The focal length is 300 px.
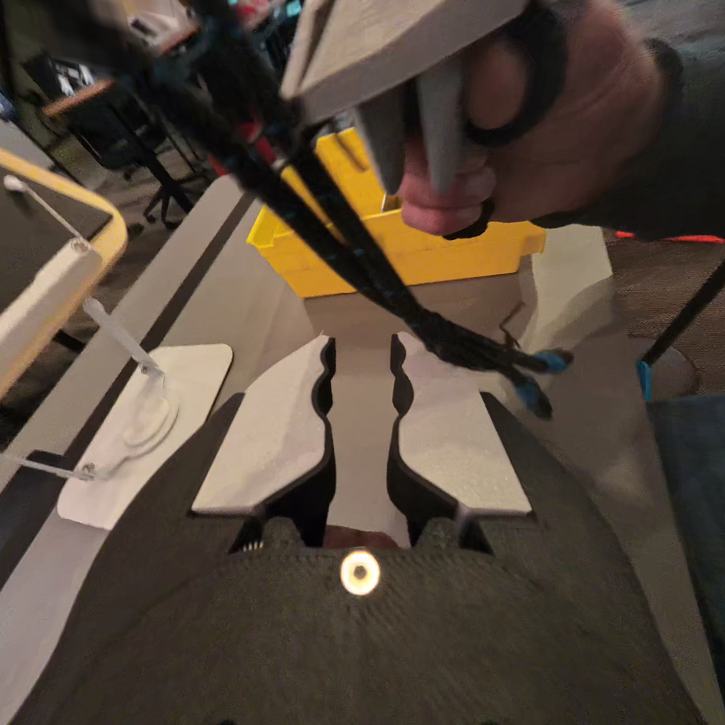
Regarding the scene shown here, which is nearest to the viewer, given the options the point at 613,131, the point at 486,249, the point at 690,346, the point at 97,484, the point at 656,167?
the point at 613,131

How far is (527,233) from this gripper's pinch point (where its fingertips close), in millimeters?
230

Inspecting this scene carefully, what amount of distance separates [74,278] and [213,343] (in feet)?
0.57

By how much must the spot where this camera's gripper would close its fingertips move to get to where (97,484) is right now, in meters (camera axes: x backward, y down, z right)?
(-0.204, 0.150, -0.302)

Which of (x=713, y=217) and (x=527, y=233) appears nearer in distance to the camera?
(x=713, y=217)

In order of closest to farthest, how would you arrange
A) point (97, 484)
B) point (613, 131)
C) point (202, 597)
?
1. point (202, 597)
2. point (613, 131)
3. point (97, 484)

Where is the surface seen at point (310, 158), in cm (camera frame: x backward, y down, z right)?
(-6.3, -4.2, -1.1)

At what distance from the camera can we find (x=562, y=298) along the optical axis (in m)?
0.29

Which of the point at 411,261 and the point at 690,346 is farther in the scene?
the point at 690,346

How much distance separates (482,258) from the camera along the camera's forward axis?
0.31 m

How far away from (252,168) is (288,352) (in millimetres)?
321

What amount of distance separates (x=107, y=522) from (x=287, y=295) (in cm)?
32.6

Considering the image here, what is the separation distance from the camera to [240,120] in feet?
8.38

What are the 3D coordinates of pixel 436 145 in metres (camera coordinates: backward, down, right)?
(-0.093, -0.066, 0.023)

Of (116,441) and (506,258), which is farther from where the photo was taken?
(116,441)

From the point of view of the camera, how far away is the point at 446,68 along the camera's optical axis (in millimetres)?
80

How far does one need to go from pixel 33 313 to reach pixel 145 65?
291mm

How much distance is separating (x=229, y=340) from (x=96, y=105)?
247.4 centimetres

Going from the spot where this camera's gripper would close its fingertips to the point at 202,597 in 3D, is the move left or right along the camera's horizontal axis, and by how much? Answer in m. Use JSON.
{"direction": "left", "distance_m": 0.025}

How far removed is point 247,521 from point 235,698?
26 millimetres

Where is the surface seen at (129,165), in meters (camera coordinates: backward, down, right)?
(-2.226, -1.439, -1.707)

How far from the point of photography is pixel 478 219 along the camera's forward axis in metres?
0.17

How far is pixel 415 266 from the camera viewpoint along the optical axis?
1.089 ft

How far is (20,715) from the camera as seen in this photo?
3.9cm

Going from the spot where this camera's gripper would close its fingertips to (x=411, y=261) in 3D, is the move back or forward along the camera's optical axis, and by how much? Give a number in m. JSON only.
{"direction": "forward", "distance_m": 0.183}

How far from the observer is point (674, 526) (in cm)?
18.8

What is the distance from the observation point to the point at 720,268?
1.855 ft
